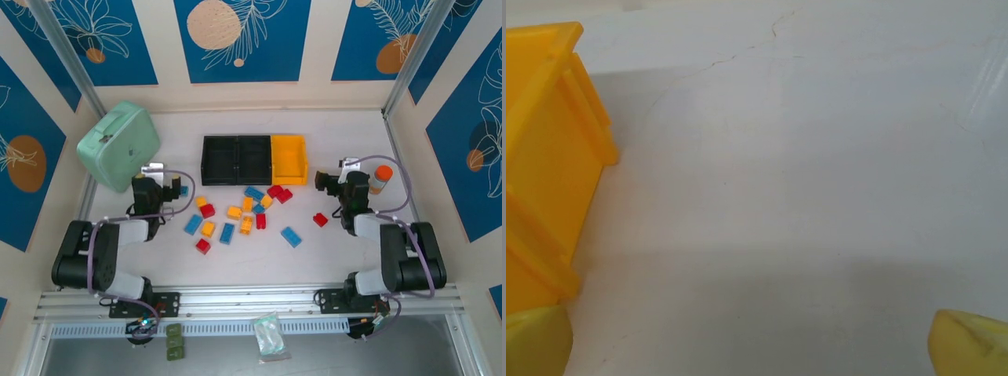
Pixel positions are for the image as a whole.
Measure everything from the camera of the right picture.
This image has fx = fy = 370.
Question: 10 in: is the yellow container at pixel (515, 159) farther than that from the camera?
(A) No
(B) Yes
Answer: A

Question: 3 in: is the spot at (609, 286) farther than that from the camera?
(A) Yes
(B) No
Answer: A

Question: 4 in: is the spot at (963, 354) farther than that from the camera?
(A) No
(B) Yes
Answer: A

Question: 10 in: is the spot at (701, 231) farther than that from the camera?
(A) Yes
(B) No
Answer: B

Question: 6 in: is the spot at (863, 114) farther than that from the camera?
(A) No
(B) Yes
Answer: B

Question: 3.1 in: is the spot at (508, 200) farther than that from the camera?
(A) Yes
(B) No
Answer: A

